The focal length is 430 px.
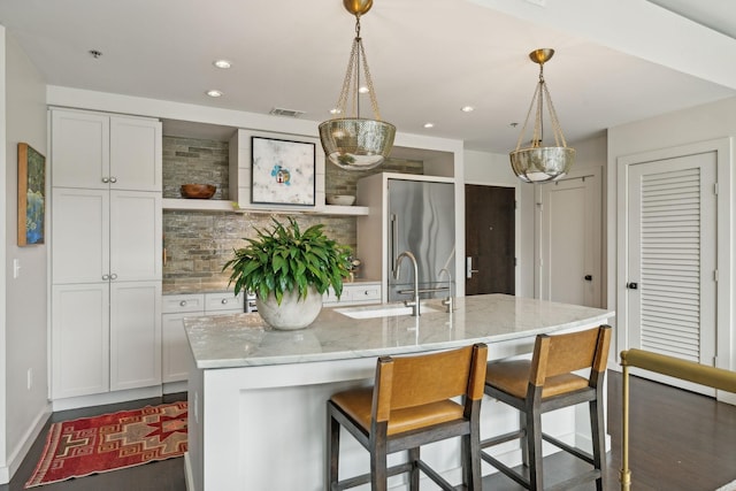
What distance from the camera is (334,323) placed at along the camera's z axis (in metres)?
2.29

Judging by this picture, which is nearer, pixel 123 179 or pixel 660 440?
pixel 660 440

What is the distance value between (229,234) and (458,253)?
102 inches

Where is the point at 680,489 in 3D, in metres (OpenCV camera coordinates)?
(1.69, 1.32, 2.34)

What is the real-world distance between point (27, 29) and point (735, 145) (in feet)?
17.0

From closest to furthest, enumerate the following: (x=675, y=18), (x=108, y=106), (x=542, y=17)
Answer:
(x=542, y=17) → (x=675, y=18) → (x=108, y=106)

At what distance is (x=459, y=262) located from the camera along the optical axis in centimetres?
511

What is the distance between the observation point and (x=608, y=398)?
3746mm

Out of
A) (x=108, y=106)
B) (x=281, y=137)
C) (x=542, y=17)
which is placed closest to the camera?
(x=542, y=17)

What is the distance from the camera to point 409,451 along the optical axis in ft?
7.06

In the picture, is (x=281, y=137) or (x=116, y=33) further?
(x=281, y=137)

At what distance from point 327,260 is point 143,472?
177 cm

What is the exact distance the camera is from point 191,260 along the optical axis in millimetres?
4375

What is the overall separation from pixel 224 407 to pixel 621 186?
4.41 m

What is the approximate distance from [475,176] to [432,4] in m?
3.79

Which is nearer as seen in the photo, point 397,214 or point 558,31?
point 558,31

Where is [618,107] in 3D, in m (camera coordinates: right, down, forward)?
(2.25, -1.24, 3.88)

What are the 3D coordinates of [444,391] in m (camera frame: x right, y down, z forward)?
(0.30, 0.57, 1.69)

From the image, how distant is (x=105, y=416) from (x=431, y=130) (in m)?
3.99

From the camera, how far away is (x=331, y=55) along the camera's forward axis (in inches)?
111

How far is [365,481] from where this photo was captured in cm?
199

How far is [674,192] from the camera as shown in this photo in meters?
4.02

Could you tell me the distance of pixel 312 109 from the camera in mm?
3961
